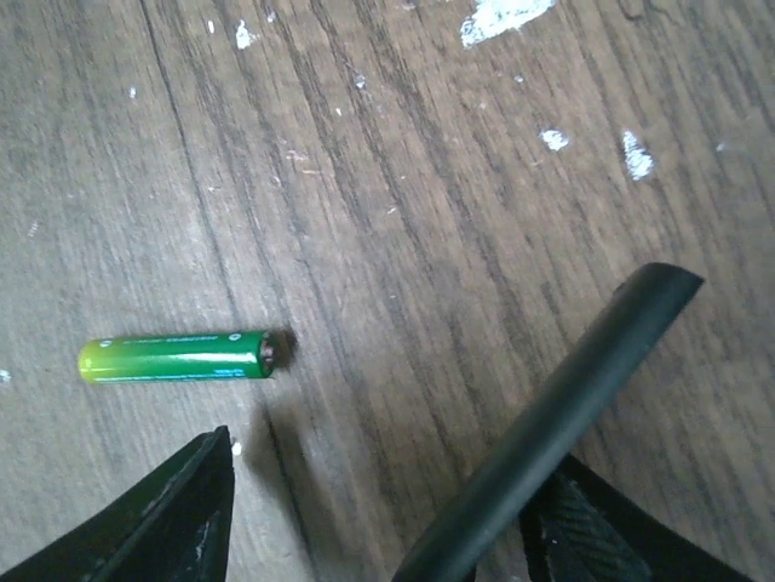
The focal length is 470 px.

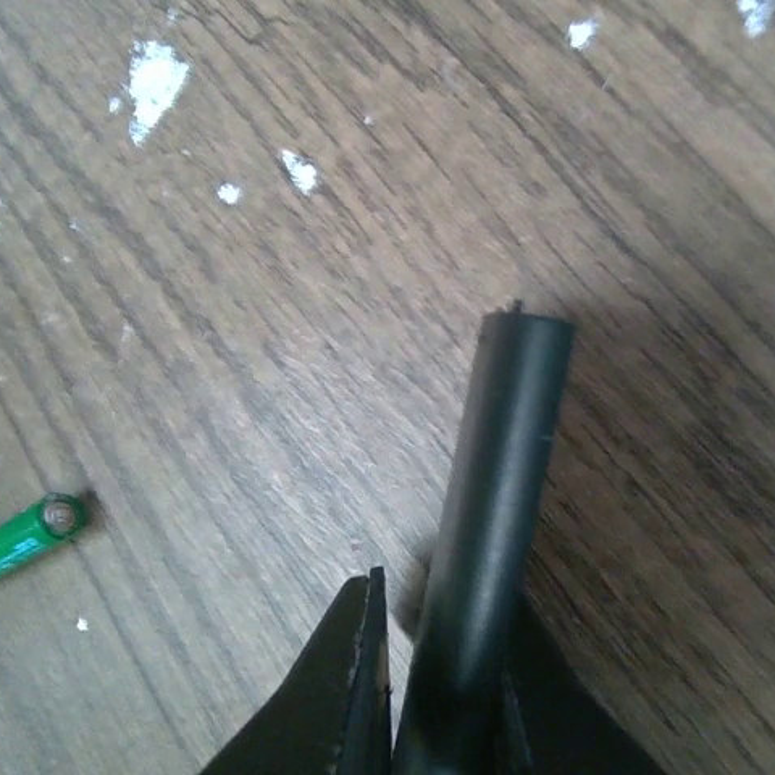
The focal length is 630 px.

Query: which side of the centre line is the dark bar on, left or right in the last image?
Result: right
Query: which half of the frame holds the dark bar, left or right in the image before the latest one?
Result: right
